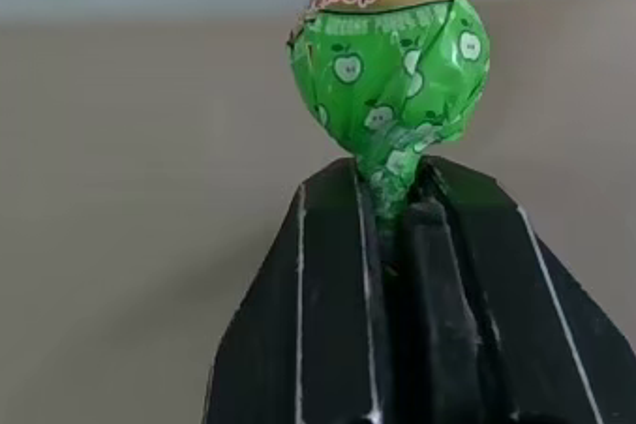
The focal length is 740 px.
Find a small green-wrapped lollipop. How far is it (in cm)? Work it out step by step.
Position in the image: (391, 81)
Edges: (321, 125), (479, 20)
Size in pixels = sqrt((479 - 321)^2 + (125 - 20)^2) = 190 px
True size ≈ 2.2 cm
Distance from the camera = focal length * true size / size in pixels = 740 * 2.2 / 190 = 8.6 cm
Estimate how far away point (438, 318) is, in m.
0.064
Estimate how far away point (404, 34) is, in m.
0.085
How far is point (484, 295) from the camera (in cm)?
6.4
